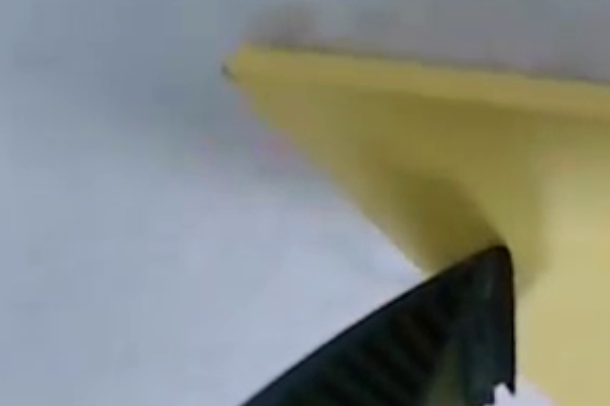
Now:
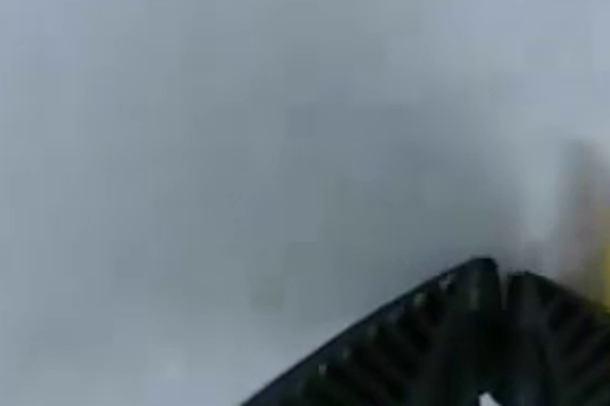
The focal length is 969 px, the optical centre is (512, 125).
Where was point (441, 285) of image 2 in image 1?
on the gripper
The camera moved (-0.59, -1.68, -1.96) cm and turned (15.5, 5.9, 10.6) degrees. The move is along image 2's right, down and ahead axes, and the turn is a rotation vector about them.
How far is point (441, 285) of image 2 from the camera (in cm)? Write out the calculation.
Same point in image 1: it moves with the camera, so can't triangulate
Estimated depth ≈ 11.9 cm
